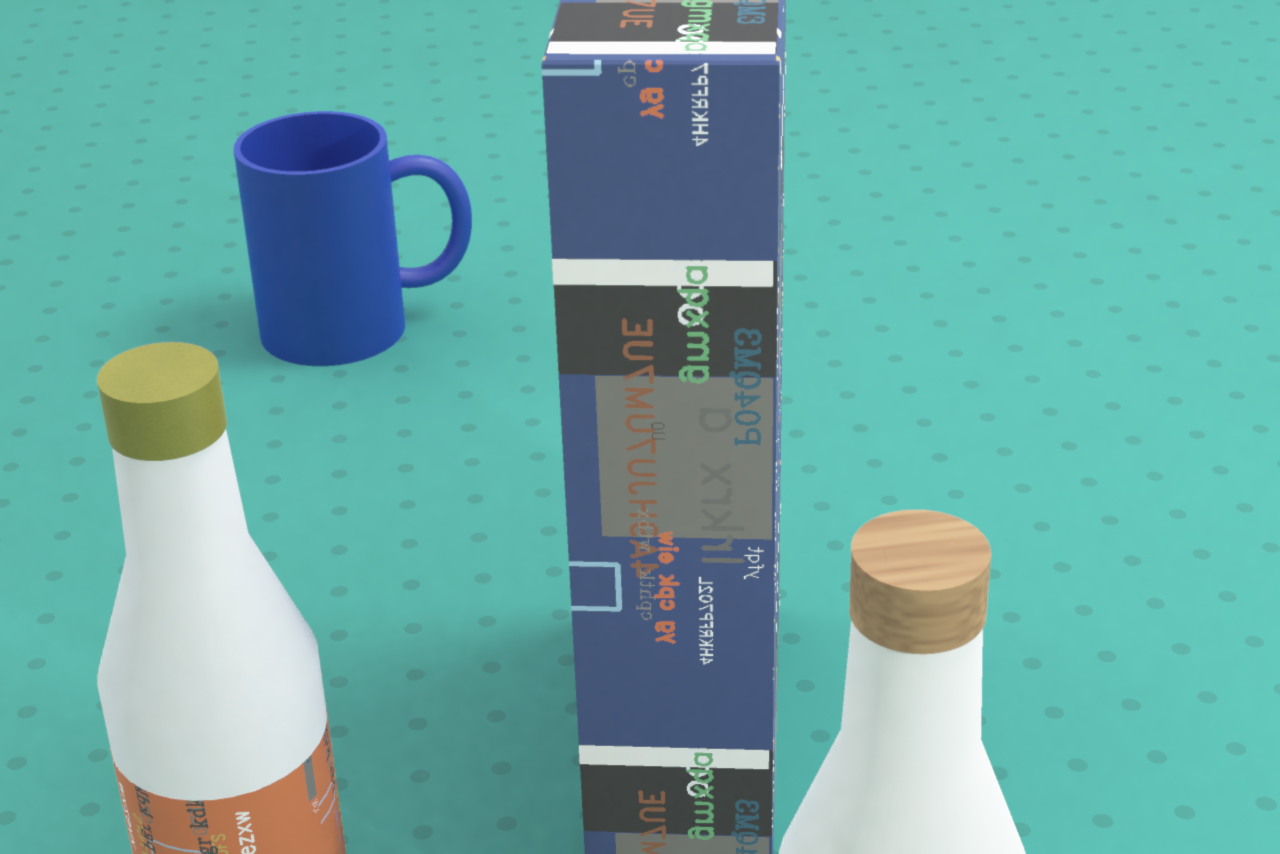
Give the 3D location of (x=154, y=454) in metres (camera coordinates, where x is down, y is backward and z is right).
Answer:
(0.007, -0.518, -0.121)

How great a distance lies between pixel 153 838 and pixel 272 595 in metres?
0.079

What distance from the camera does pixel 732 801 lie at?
626 millimetres

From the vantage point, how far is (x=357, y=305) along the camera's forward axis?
3.186 feet

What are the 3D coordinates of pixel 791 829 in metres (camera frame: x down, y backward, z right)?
(0.096, -0.499, 0.036)

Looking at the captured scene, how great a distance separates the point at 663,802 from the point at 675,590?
3.14 inches

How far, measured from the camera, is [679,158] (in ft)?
1.688

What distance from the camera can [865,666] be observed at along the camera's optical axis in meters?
0.456

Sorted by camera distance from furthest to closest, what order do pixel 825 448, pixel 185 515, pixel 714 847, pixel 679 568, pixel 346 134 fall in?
pixel 346 134, pixel 825 448, pixel 714 847, pixel 679 568, pixel 185 515

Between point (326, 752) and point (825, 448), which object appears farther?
point (825, 448)

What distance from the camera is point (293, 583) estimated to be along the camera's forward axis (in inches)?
32.94

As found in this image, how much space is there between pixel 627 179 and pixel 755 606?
13.6cm

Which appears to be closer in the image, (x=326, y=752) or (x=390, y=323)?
(x=326, y=752)

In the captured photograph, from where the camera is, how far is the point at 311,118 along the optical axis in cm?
98.8

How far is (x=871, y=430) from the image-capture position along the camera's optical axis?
3.026ft

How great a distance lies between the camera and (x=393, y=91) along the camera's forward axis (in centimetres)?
126.1

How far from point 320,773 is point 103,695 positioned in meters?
0.064
